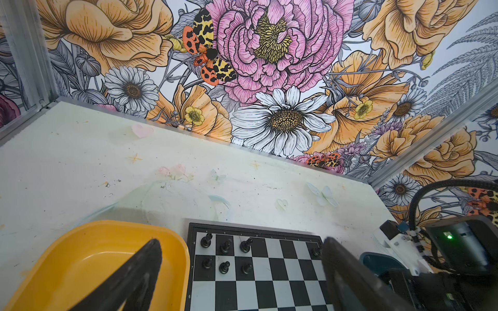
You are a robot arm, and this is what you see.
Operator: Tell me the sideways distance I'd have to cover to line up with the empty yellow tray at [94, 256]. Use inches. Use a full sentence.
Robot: The lateral move that lines the hand up with the empty yellow tray at [94, 256] is 8.4 inches to the left.
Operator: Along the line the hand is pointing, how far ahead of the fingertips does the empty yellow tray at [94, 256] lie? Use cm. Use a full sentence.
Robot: Counting only the direction the gripper points, the empty yellow tray at [94, 256] is ahead of the jaw tips by 10.3 centimeters.
